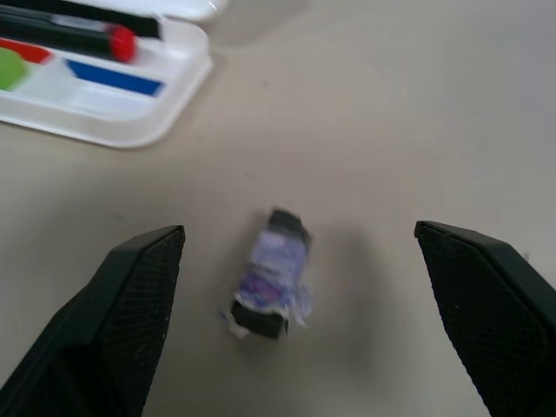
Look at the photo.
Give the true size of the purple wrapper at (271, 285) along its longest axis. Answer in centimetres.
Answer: 4.1
